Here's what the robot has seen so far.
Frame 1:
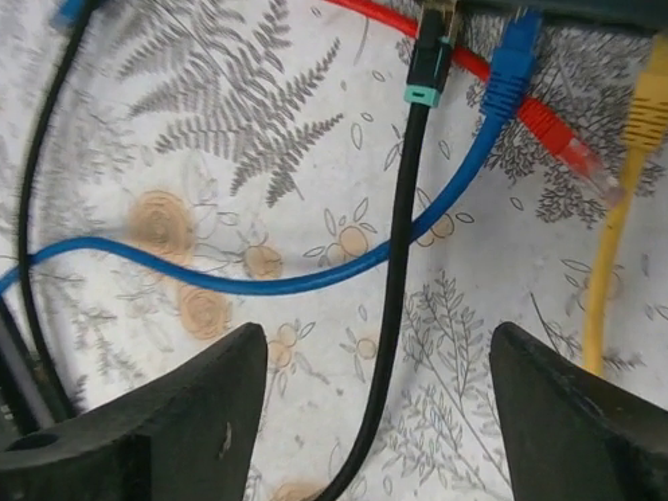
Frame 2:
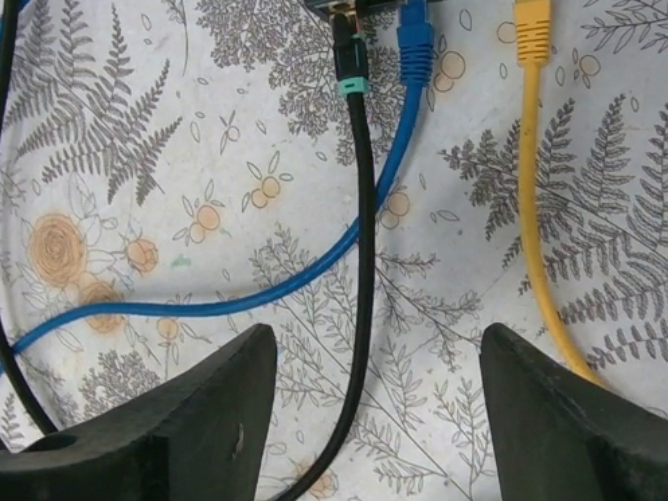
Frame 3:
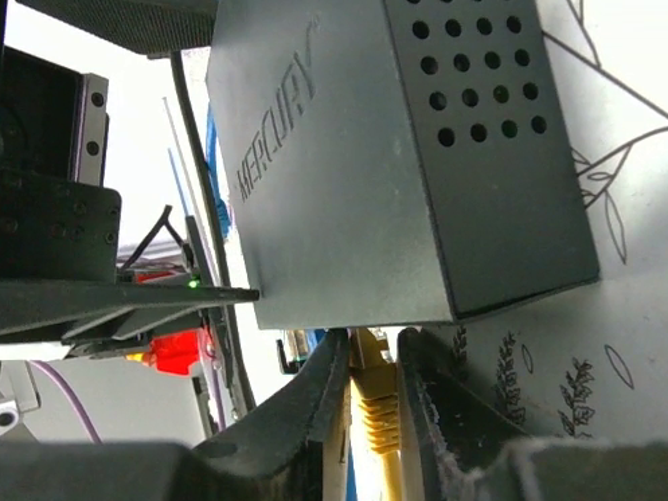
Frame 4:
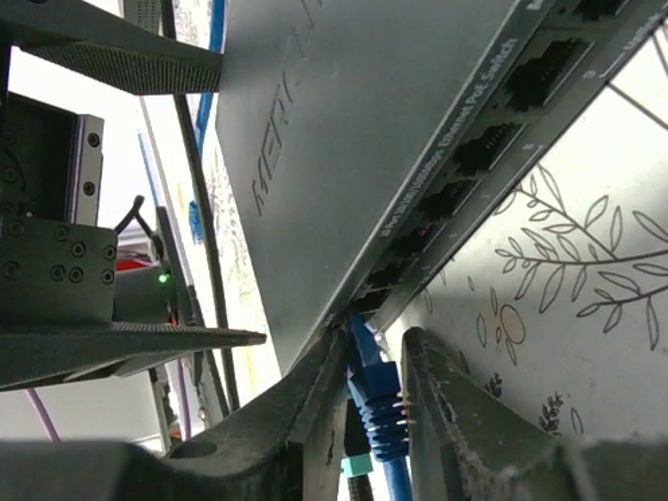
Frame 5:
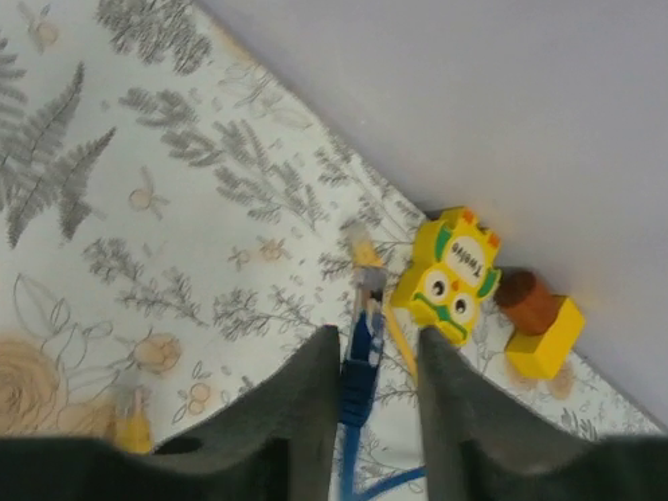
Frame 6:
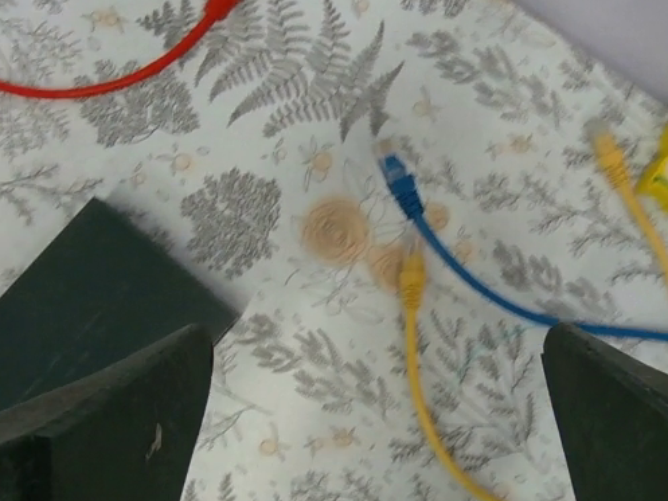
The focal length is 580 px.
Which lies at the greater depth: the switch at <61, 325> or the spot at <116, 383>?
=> the switch at <61, 325>
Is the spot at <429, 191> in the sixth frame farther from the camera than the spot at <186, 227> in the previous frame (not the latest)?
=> yes
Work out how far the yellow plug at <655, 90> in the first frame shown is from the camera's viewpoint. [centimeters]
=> 16.3 centimeters
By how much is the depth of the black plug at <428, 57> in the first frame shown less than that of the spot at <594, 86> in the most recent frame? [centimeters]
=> 15.9 centimeters
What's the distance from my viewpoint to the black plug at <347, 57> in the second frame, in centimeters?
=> 22.8 centimeters
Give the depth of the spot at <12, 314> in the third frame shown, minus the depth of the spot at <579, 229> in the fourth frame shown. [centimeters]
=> 9.0 centimeters
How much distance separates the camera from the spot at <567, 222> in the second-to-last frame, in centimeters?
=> 29.0 centimeters
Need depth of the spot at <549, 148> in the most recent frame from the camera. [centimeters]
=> 34.5 centimeters
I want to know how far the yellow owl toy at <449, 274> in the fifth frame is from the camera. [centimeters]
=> 32.0 centimeters
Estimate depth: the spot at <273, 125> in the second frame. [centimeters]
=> 26.6 centimeters
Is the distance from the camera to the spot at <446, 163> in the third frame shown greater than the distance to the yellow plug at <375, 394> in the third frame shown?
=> no
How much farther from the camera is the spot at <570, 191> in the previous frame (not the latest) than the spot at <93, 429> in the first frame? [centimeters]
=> 18.3 centimeters
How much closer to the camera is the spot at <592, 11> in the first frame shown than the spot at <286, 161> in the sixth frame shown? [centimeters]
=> 18.3 centimeters
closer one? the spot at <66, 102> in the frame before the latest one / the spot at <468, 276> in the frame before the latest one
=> the spot at <66, 102> in the frame before the latest one
